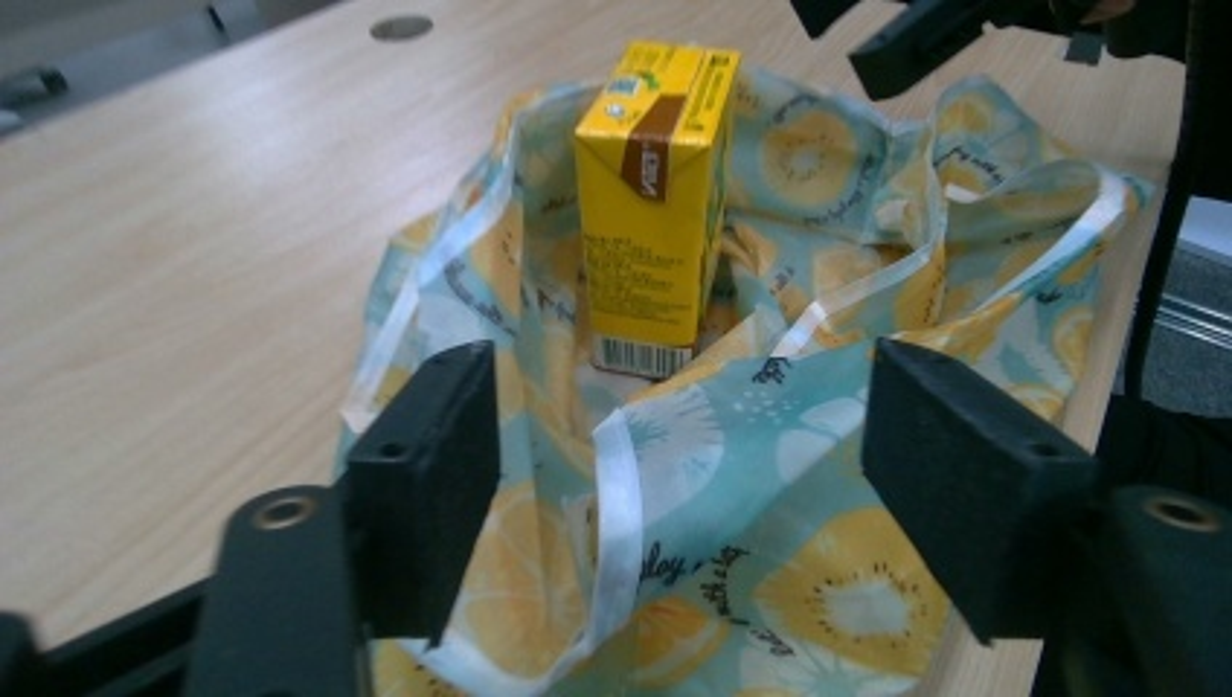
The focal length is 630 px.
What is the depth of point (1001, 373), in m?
0.217
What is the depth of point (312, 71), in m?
0.451
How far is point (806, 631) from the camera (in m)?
0.180
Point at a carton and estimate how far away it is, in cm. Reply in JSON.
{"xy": [655, 204], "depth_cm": 19.1}
